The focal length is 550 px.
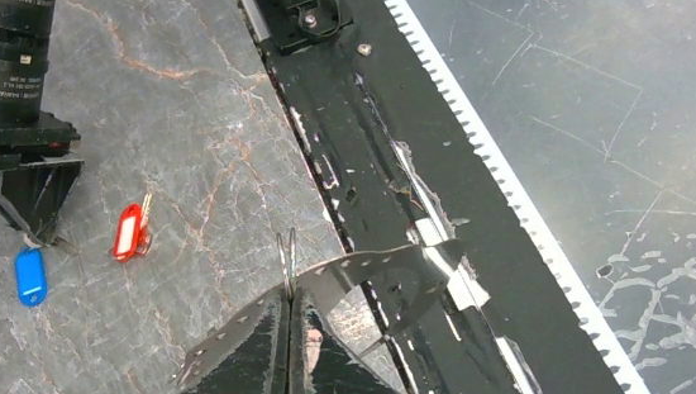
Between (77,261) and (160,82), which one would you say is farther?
(160,82)

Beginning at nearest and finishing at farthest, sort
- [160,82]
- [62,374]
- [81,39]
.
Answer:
[62,374] < [160,82] < [81,39]

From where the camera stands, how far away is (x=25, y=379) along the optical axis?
1.189 ft

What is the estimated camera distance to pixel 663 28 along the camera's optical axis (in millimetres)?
447

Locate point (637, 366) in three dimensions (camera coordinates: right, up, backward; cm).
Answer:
(17.3, -10.3, -33.9)

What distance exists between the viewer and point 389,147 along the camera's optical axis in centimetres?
42.1

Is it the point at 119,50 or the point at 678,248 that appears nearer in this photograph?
the point at 678,248

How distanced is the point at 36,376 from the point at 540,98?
42.2 cm

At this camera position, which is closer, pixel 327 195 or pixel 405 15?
pixel 327 195

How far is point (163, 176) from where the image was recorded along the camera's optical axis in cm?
42.7

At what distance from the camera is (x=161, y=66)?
0.48 metres

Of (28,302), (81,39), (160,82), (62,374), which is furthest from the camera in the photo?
(81,39)

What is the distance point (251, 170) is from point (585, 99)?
25.5cm

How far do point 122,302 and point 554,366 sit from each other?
29.6 cm

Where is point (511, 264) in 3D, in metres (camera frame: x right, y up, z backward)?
(0.108, -0.045, -0.372)

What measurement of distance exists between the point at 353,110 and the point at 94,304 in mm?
247

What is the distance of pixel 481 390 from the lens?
0.34 m

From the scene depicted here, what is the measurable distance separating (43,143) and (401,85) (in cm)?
26.6

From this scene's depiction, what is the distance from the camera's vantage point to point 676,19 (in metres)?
0.45

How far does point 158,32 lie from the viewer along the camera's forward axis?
49.7cm

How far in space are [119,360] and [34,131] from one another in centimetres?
16.4

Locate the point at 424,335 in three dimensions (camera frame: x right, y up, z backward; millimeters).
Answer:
(49, -90, -358)

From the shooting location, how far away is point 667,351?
13.44 inches
